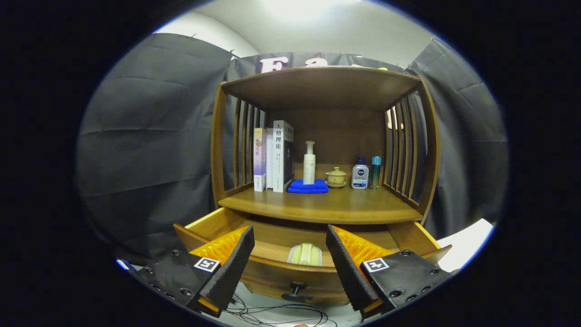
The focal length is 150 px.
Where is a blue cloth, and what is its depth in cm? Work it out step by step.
Position in the image: (297, 187)
Opposite edges: (289, 186), (327, 186)
Span in pixels = 327 - 289 = 38 px
Physical span ≈ 12.9 cm
Depth = focal length · physical span / span in pixels = 150 · 12.9 / 38 = 50.9 cm
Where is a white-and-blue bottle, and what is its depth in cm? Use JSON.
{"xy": [360, 173], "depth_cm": 50.9}
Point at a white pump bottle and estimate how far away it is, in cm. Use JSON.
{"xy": [309, 157], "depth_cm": 53.5}
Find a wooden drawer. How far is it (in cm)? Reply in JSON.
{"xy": [269, 275], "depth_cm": 16.7}
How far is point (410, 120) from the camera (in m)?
0.317
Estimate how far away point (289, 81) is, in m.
0.323
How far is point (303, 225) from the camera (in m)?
0.451
